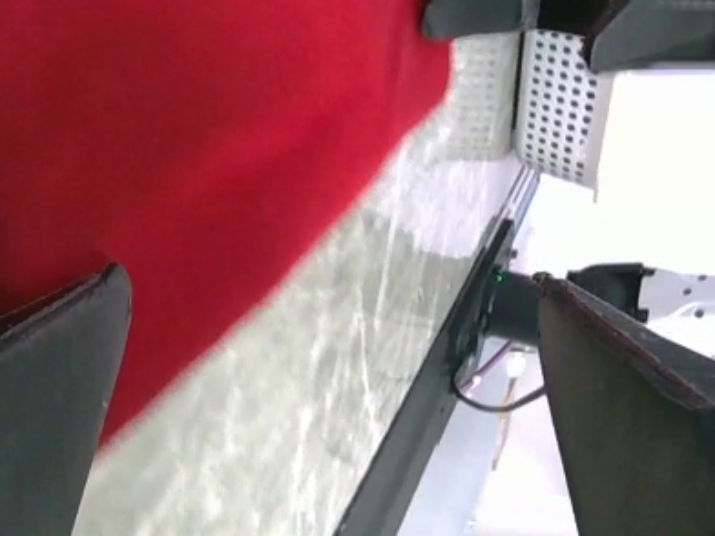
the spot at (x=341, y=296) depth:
0.340 metres
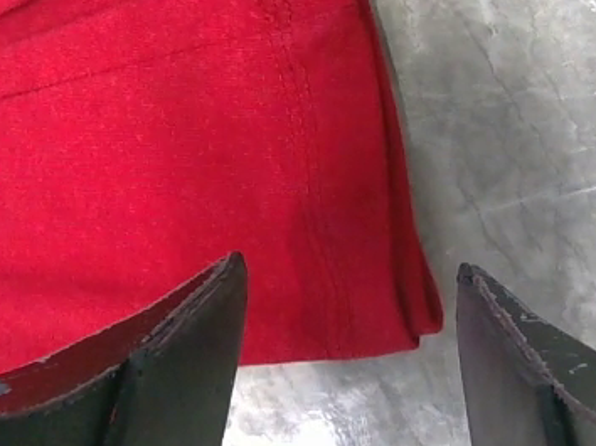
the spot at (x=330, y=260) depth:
0.179 metres
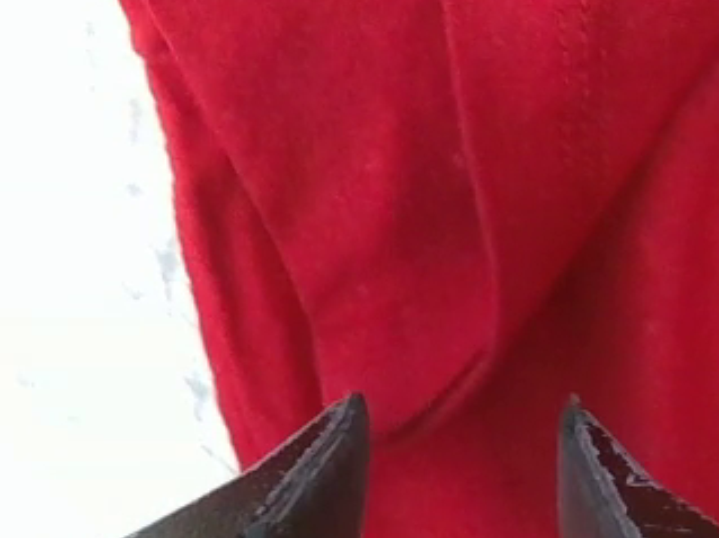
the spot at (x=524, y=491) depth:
0.164 metres
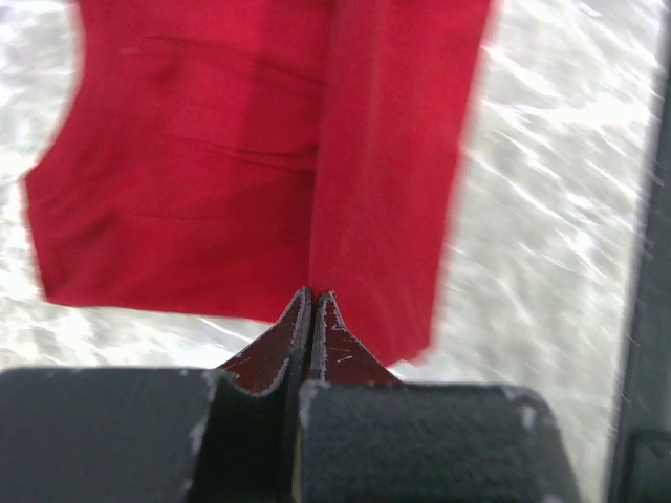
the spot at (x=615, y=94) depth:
0.338 metres
